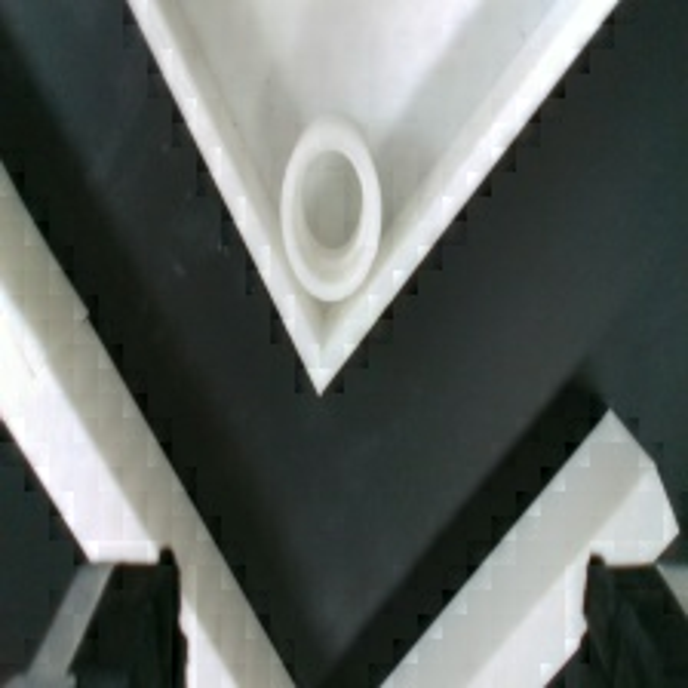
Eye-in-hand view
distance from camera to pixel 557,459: 200 millimetres.
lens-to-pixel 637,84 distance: 176 millimetres.
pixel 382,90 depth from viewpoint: 169 millimetres.
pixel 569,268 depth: 186 millimetres.
